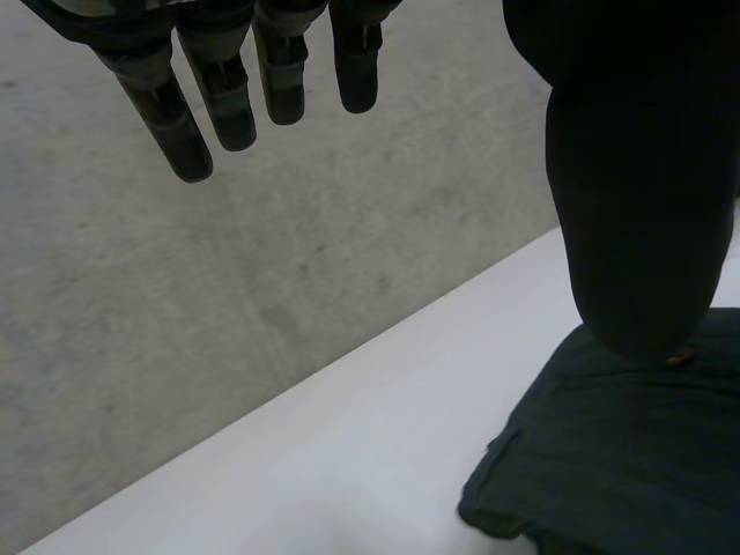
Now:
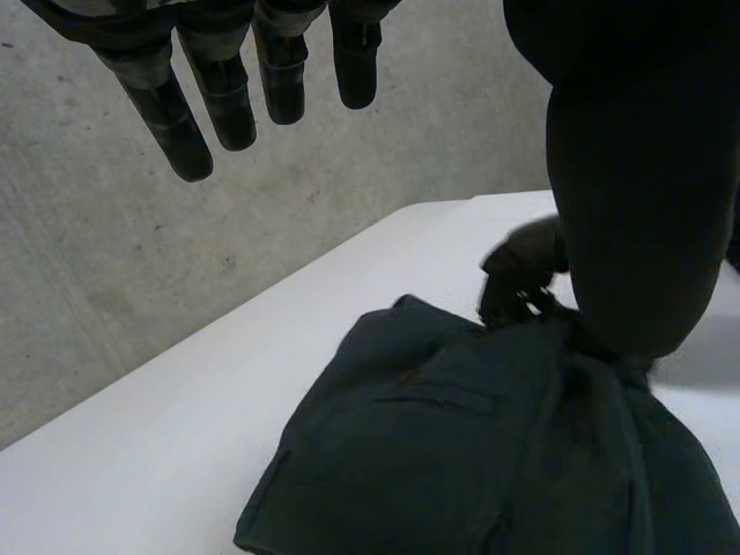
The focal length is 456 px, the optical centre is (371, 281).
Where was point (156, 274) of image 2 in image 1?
[318, 293]
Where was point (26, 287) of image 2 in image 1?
[212, 301]
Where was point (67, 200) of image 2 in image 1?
[247, 224]
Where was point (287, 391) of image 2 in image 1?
[460, 408]
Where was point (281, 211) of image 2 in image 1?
[432, 232]
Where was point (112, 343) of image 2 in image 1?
[279, 357]
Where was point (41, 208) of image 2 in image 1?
[226, 231]
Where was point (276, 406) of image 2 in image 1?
[451, 423]
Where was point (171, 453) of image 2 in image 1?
[345, 464]
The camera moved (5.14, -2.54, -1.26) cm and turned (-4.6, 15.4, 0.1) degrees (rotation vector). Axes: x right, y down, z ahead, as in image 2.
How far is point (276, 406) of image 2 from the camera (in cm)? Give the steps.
Same point in image 1: (451, 423)
Lens distortion: small
With the camera's turn undone = (451, 423) rotated by (4.6, -15.4, -0.1) degrees = (327, 382)
Parallax in x = 327 - 276 = 51 px
Pixels from centre = 327 - 371 = -44 px
Depth = (focal length * move right - pixels from centre * move ahead) / parallax = (456 * 5.14 - (-44) * (-1.26)) / 51 = (2343.84 - 55.44) / 51 = 2288.4 / 51 = 44.9 cm
